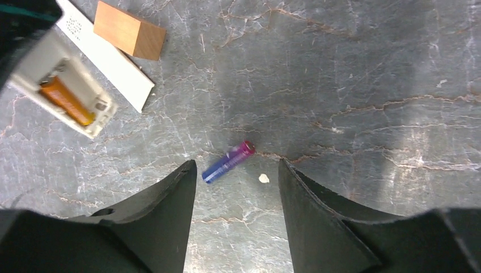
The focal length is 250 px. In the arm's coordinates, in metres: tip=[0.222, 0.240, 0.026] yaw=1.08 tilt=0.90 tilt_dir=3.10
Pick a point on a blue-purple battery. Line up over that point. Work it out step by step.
Blue-purple battery: pixel (243, 151)
Spot straight below the gripper: (249, 160)
Gap right in the image: about -0.002 m
Gap up in the image: about 0.007 m
Image right, in the arm's axes = (cos(yaw), sin(yaw)) = (cos(1.08), sin(1.08)) = (0.471, 0.882)
Image up, in the arm's axes = (-sin(yaw), cos(yaw)) = (-0.882, 0.471)
Move = gap right * image right + gap up * image up = -0.002 * (0.471, 0.882) + 0.007 * (-0.882, 0.471) = (-0.007, 0.002) m
Goal = tip + move = (0.222, 0.240) + (-0.007, 0.002) = (0.215, 0.242) m
Distance to move = sqrt((-0.007)^2 + 0.002^2) = 0.007 m
Lined up to begin with (within 0.02 m)? 0.007 < 0.02, so yes
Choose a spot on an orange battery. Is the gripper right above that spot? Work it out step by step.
Orange battery: pixel (54, 90)
Spot straight below the gripper: (249, 160)
Gap right in the image: about -0.068 m
Gap up in the image: about 0.043 m
Image right, in the arm's axes = (cos(yaw), sin(yaw)) = (cos(1.08), sin(1.08)) = (0.471, 0.882)
Image up, in the arm's axes = (-sin(yaw), cos(yaw)) = (-0.882, 0.471)
Move = gap right * image right + gap up * image up = -0.068 * (0.471, 0.882) + 0.043 * (-0.882, 0.471) = (-0.070, -0.040) m
Goal = tip + move = (0.222, 0.240) + (-0.070, -0.040) = (0.152, 0.200) m
Distance to move = sqrt((-0.070)^2 + (-0.040)^2) = 0.081 m
Lined up (within 0.02 m)? 0.081 >= 0.02, so no
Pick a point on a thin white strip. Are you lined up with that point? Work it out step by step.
Thin white strip: pixel (114, 65)
Spot straight below the gripper: (249, 160)
Gap right in the image: about -0.129 m
Gap up in the image: about 0.074 m
Image right, in the arm's axes = (cos(yaw), sin(yaw)) = (cos(1.08), sin(1.08)) = (0.471, 0.882)
Image up, in the arm's axes = (-sin(yaw), cos(yaw)) = (-0.882, 0.471)
Move = gap right * image right + gap up * image up = -0.129 * (0.471, 0.882) + 0.074 * (-0.882, 0.471) = (-0.126, -0.079) m
Goal = tip + move = (0.222, 0.240) + (-0.126, -0.079) = (0.096, 0.161) m
Distance to move = sqrt((-0.126)^2 + (-0.079)^2) = 0.149 m
Lined up (within 0.02 m)? 0.149 >= 0.02, so no
